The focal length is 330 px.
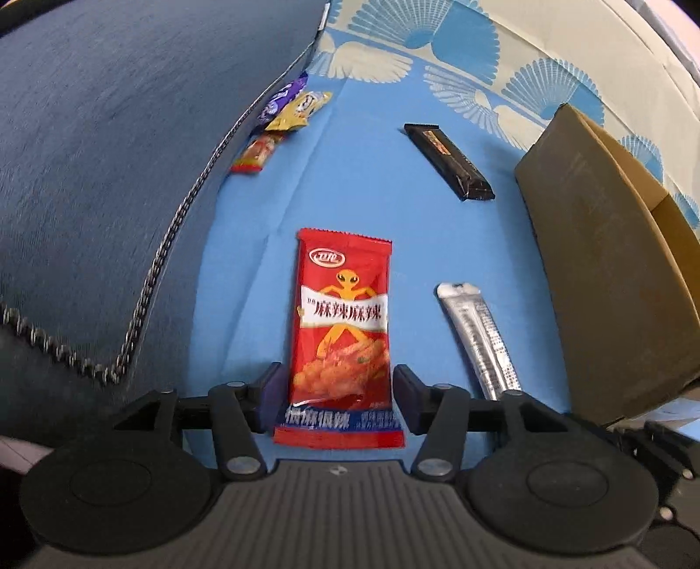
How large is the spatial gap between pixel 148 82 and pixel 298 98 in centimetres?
22.2

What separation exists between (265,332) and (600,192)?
30.4 centimetres

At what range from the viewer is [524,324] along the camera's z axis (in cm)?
24.2

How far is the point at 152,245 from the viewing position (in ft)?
0.454

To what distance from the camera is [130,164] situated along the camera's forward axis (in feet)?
0.353

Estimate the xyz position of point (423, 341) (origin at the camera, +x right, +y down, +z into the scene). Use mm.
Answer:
(54, 32, 210)

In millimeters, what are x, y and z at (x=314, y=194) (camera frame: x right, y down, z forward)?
(-23, -82, 263)

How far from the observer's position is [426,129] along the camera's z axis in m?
0.339

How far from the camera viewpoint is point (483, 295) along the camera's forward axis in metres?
0.247

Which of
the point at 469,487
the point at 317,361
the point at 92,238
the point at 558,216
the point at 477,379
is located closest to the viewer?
the point at 469,487

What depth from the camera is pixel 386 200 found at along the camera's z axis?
0.913 ft

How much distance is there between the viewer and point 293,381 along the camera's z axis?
151 millimetres

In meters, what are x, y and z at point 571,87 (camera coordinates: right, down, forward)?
(0.464, -0.417, 0.436)

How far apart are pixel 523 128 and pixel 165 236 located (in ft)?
2.030

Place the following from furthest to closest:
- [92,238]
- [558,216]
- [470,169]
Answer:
[470,169] → [558,216] → [92,238]

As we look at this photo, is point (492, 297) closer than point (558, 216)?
Yes

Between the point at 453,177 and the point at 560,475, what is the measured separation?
1.021 feet

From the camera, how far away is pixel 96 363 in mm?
93

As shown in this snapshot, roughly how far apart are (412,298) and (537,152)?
0.942 ft

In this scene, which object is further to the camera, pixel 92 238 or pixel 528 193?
pixel 528 193

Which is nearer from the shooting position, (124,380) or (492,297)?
(124,380)

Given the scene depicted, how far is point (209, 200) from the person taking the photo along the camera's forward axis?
8.24 inches

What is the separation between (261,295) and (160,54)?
0.151 metres
